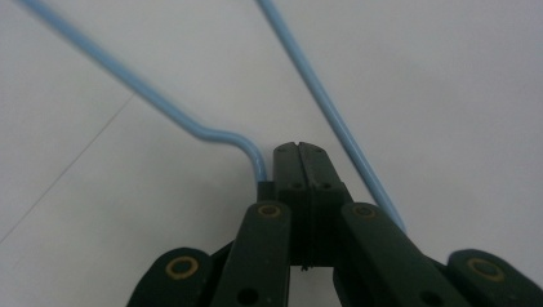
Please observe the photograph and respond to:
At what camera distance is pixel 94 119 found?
115mm

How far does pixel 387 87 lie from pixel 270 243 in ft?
0.287

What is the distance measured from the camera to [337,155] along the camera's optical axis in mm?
111

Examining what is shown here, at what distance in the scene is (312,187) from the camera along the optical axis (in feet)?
0.250

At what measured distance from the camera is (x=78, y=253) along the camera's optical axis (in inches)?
4.36

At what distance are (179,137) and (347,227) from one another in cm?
7.7

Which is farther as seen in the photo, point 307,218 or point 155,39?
point 155,39

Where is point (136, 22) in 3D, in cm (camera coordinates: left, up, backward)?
(5.8, 5.6, -11.9)

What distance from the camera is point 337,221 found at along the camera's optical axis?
0.074 metres

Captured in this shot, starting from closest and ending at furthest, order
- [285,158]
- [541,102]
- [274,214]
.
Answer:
[274,214] → [285,158] → [541,102]

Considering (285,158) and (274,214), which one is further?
(285,158)

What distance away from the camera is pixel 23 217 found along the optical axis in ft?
0.368

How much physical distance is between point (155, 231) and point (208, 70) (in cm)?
6.9

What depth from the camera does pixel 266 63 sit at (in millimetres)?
117

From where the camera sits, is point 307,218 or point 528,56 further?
point 528,56

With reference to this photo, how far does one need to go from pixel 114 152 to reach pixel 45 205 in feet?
0.114

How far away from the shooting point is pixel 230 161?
0.113 metres

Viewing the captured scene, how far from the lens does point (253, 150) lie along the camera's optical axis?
0.373 ft

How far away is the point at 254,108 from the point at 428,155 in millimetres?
73

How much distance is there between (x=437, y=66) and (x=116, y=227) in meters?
0.147

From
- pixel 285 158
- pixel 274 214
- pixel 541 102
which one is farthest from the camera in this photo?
pixel 541 102

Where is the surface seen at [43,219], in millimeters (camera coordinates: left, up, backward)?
(92, -27, -112)

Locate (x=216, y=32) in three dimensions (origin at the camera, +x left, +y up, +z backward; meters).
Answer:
(0.023, 0.051, -0.118)
